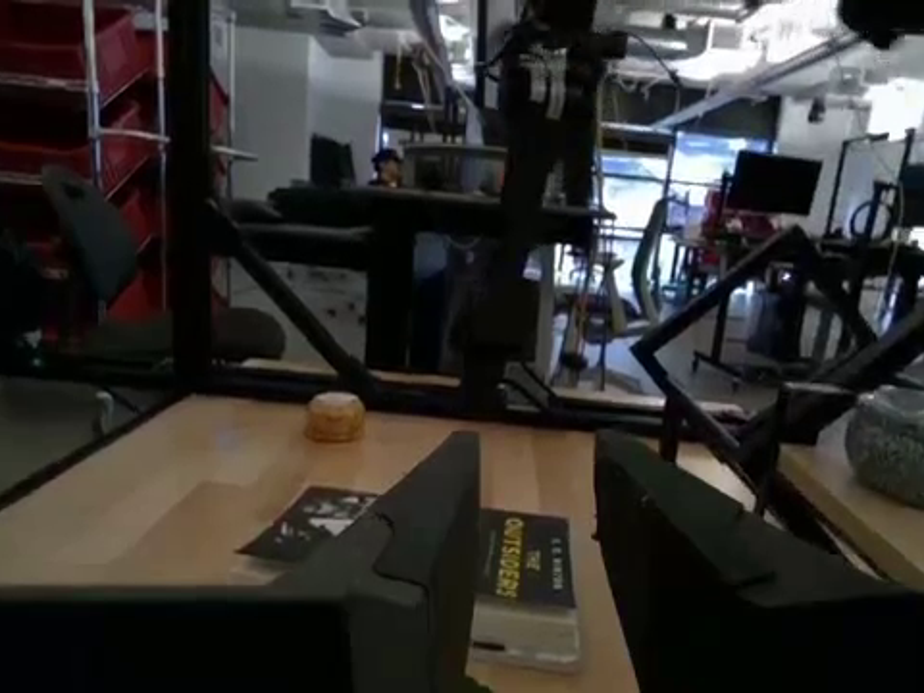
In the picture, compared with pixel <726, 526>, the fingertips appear higher.
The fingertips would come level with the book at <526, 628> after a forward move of 19.0 cm.
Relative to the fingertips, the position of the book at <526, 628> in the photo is lower.
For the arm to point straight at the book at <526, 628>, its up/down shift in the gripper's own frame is 22.5 cm down.
